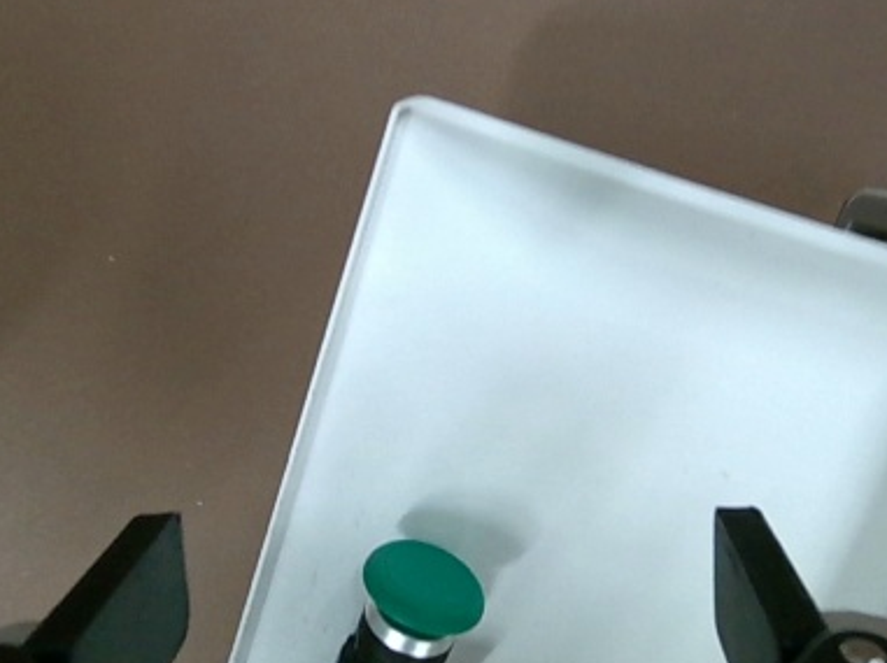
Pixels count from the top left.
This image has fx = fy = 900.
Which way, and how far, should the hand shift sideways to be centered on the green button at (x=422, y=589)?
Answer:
Left by 14 mm
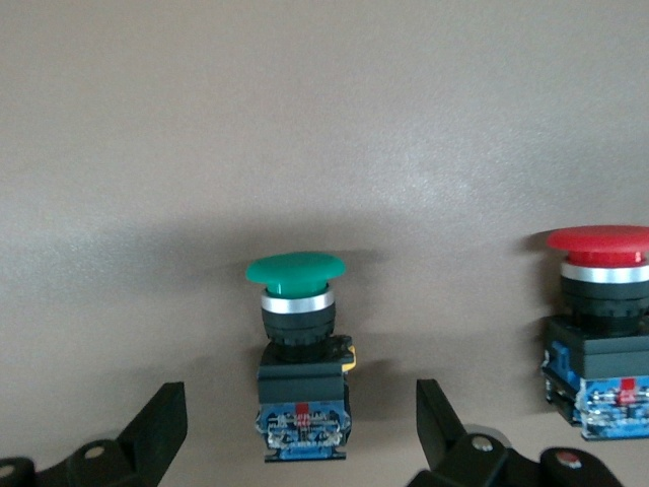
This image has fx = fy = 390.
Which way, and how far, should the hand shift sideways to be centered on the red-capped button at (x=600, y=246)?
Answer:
Right by 109 mm
